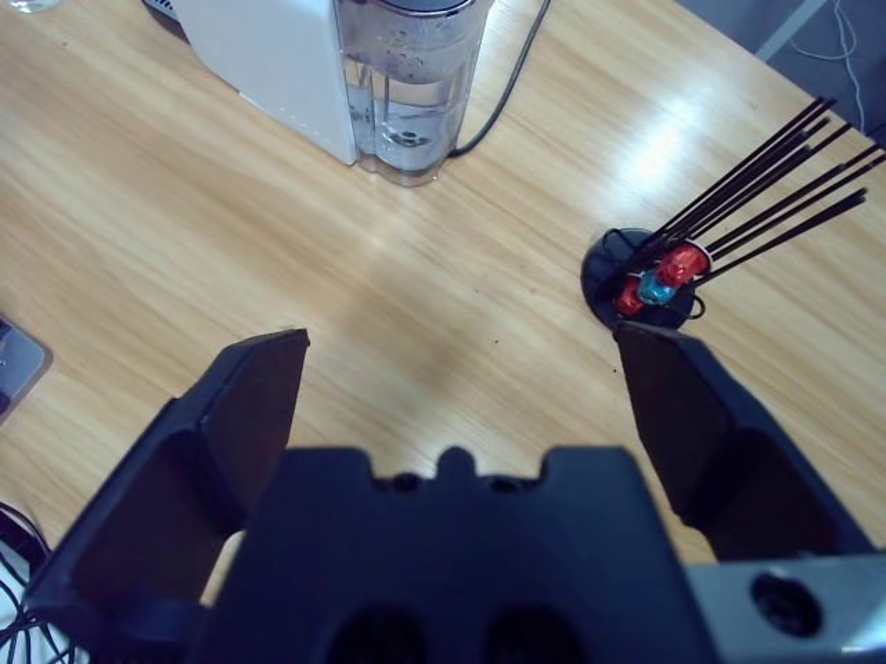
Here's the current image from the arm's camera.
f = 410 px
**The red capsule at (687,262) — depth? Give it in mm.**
Roughly 291 mm.

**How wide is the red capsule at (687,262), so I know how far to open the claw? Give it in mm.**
Somewhere near 24 mm.

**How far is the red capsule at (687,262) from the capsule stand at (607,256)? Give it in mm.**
Somewhere around 100 mm.

